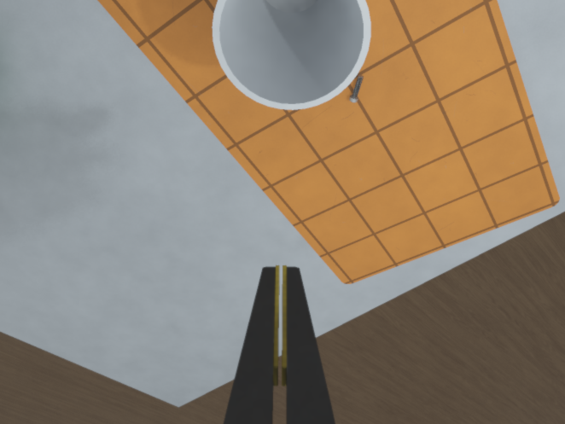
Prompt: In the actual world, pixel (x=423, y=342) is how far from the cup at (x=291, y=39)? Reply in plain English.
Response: approx 67.2 in

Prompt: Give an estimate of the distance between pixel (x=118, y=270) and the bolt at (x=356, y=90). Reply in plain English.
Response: Approximately 11.6 in.

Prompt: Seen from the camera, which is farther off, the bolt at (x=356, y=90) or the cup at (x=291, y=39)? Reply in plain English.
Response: The bolt is the more distant one.

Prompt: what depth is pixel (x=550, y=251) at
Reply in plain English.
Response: Roughly 55.1 in.

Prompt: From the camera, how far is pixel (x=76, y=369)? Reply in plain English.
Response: Its depth is about 76.2 in.

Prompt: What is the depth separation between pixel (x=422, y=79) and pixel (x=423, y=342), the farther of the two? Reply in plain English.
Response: by 56.7 in

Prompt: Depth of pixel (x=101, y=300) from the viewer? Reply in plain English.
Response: Pixel (x=101, y=300) sits about 19.0 in away.

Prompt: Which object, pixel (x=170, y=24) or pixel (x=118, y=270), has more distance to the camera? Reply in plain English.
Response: My answer is pixel (x=118, y=270).

